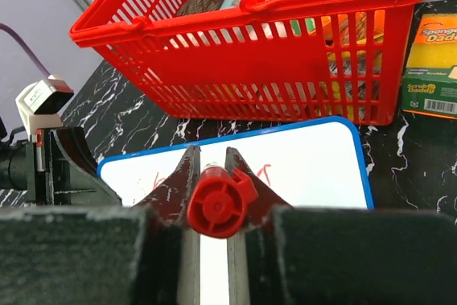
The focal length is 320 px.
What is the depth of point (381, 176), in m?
0.391
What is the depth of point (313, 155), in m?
0.296
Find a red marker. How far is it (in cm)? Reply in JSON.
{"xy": [222, 196], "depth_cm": 7.7}
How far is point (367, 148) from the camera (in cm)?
42.1
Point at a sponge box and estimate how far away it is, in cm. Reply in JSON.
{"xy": [438, 75], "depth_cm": 37.0}
